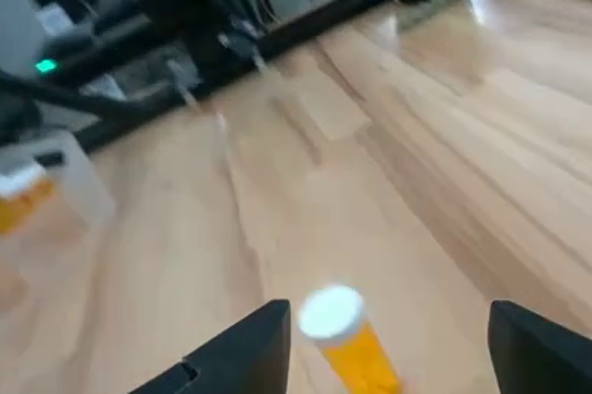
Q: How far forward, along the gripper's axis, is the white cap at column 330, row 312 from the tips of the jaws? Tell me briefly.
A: The white cap at column 330, row 312: 7.1 cm.
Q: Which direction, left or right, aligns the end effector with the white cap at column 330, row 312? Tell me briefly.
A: My answer: left.
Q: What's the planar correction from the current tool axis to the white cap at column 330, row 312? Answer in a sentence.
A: Shift 1.9 cm left and 3.9 cm down.
